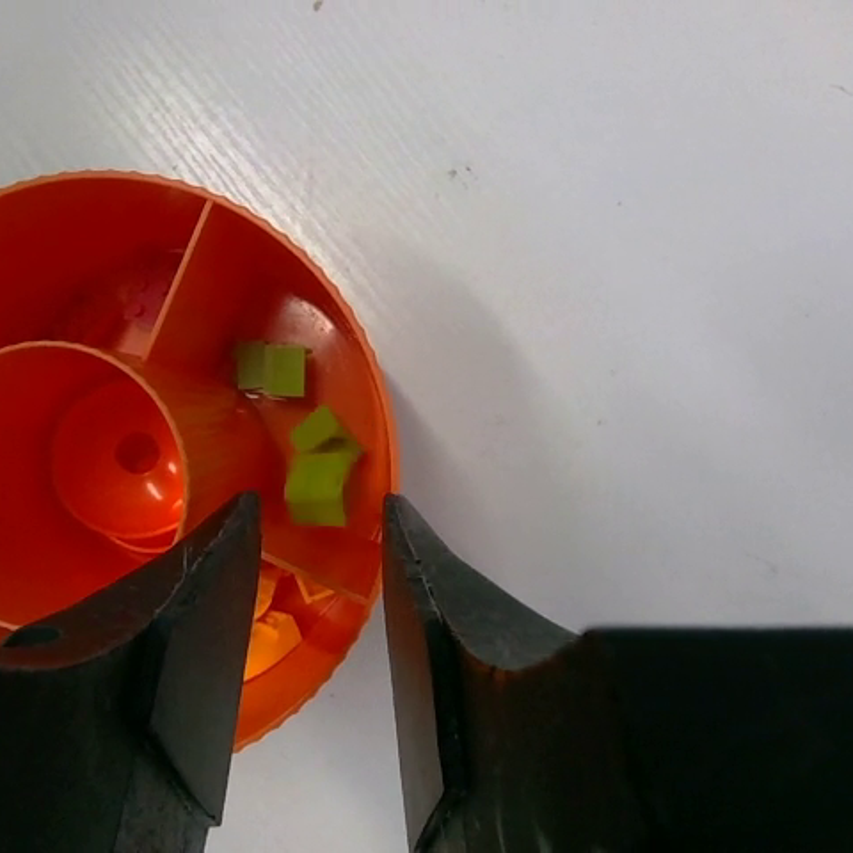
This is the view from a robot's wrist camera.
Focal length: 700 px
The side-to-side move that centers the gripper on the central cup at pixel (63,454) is 7.6 cm to the left.
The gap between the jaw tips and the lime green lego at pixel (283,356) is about 7.8 cm.
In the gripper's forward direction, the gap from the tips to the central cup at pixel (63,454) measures 4.0 cm.
